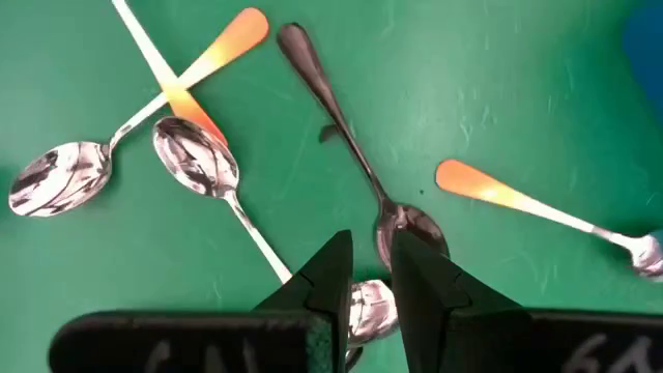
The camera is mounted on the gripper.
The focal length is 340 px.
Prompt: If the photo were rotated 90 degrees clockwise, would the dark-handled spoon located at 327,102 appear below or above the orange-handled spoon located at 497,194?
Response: Above

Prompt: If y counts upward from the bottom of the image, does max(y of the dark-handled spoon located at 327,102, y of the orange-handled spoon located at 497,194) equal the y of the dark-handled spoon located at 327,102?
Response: Yes

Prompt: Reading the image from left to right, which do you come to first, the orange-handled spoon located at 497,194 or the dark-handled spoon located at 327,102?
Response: The dark-handled spoon

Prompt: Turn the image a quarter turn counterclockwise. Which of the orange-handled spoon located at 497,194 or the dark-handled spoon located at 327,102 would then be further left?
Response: The dark-handled spoon

